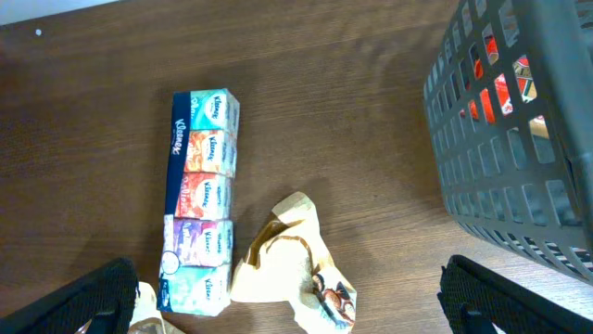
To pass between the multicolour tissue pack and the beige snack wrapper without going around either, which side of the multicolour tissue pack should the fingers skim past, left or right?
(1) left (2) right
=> 2
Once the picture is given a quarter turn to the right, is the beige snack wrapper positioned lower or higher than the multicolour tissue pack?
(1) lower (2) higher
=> 1
